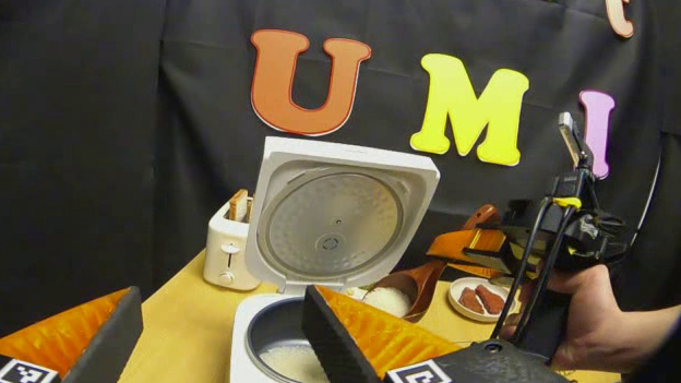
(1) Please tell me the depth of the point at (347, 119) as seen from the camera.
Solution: Around 86.4 cm.
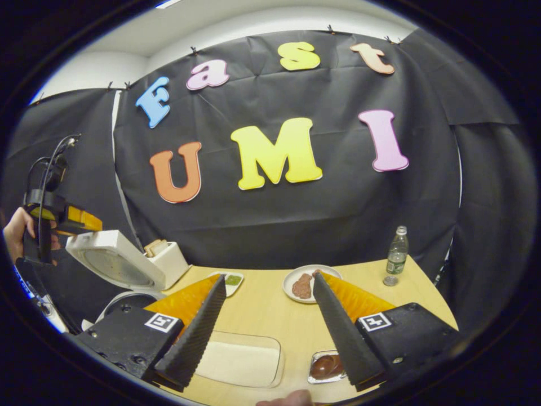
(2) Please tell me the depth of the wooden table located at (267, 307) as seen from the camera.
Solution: Around 45.9 cm.
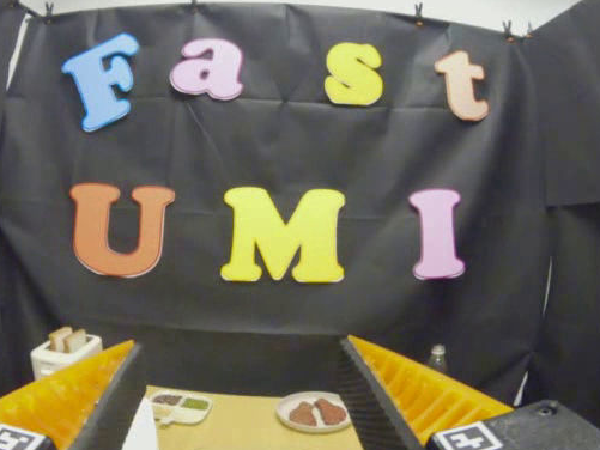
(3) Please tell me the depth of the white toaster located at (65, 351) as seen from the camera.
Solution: Around 72.6 cm.
